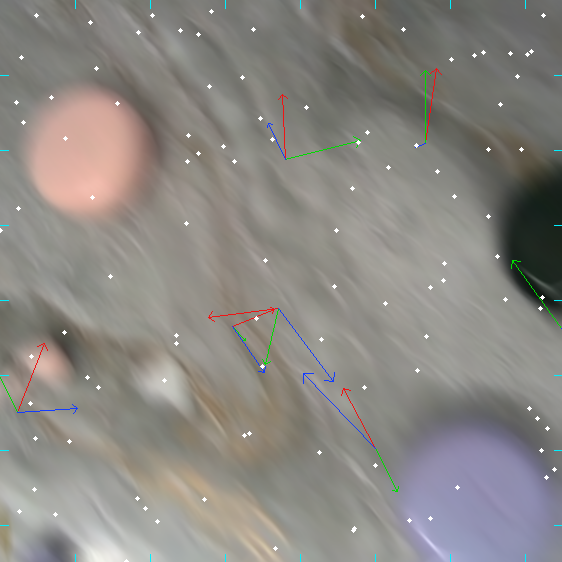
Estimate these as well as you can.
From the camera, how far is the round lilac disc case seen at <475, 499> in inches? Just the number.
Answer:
7.5
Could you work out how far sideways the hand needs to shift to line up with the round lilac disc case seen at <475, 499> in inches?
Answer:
right: 2.2
